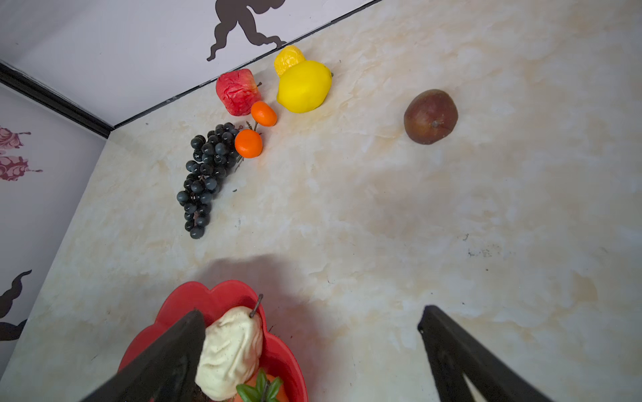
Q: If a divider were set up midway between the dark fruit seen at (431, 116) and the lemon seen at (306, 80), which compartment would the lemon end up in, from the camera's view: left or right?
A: left
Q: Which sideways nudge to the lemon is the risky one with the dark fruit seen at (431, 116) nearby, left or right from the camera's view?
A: right
